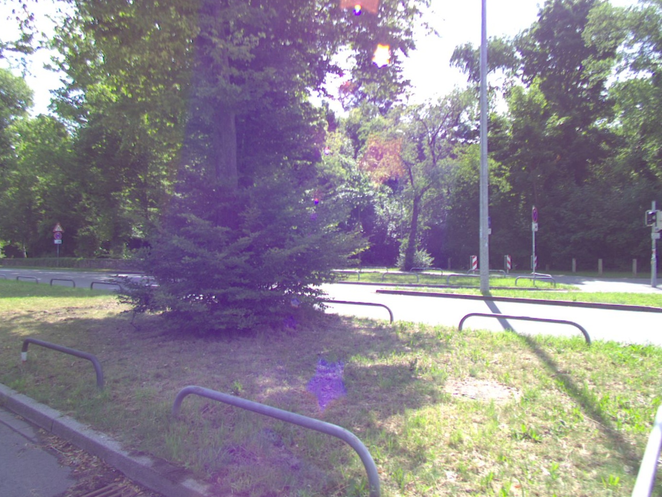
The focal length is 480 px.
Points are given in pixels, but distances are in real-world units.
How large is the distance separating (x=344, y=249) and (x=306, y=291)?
0.98m

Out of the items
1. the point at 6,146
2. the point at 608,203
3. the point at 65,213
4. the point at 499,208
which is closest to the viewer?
the point at 608,203

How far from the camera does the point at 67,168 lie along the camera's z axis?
35.6m

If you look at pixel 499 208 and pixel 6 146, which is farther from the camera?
pixel 6 146

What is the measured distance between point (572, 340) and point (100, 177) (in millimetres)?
31917

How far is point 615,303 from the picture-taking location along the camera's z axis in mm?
11395

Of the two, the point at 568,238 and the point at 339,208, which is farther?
the point at 568,238

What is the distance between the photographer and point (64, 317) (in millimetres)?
8809

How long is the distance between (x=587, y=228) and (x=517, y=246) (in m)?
4.33

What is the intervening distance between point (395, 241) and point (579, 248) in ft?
45.9

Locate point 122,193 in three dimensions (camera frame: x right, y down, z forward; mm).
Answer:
(-17792, -4563, 39886)

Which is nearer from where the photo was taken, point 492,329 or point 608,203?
point 492,329

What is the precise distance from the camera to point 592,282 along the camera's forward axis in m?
23.0

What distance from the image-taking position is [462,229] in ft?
115

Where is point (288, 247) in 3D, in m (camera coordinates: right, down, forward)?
(-0.67, -0.02, 7.33)

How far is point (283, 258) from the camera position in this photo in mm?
6681

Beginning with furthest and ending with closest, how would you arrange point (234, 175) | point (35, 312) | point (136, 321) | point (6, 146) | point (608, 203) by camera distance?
point (6, 146)
point (608, 203)
point (35, 312)
point (136, 321)
point (234, 175)

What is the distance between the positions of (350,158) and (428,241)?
9.02 meters

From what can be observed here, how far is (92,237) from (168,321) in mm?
38349

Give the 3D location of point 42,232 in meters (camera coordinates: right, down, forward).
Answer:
(-27.84, -1.48, 44.69)

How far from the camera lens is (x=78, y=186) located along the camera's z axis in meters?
37.1

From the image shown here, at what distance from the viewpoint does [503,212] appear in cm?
3336

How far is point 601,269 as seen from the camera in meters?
26.6
